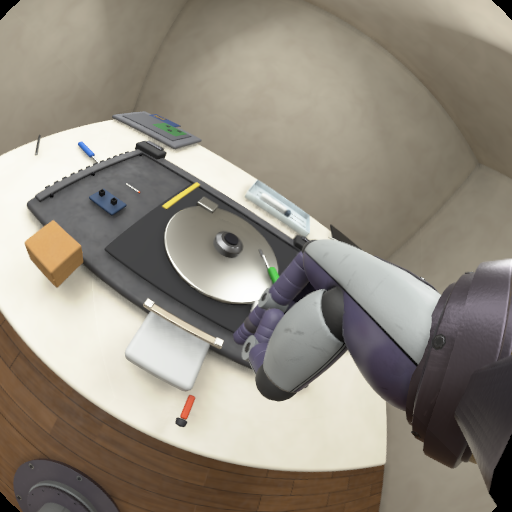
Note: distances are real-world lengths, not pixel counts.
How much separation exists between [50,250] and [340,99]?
261.4 cm

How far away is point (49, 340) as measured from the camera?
0.723ft

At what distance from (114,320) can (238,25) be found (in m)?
2.974

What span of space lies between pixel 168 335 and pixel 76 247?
0.737 feet

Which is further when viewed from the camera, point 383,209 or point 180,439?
point 383,209

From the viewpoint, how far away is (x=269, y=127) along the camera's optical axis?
2.121 meters

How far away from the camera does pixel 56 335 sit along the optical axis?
0.235 metres

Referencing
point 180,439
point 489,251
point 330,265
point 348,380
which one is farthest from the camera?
point 489,251

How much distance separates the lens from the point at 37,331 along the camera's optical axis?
211 mm

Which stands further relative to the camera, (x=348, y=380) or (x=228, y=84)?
(x=228, y=84)

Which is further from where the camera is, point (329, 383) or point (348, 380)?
point (348, 380)

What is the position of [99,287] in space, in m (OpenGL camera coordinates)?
(-0.323, -0.065, -0.346)

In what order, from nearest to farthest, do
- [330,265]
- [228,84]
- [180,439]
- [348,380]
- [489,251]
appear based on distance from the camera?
[330,265]
[180,439]
[348,380]
[489,251]
[228,84]

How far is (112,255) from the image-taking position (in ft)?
1.209

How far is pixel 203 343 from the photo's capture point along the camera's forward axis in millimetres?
327

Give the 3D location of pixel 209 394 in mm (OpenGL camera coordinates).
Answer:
(-89, -265, -335)

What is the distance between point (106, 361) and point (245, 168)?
8.425ft

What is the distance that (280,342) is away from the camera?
0.085m

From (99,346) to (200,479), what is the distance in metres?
0.964

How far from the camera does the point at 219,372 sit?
377 mm

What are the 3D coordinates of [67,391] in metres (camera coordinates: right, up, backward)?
(-0.870, -0.626, -0.537)

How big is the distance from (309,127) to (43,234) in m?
2.485

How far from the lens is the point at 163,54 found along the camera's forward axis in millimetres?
1648
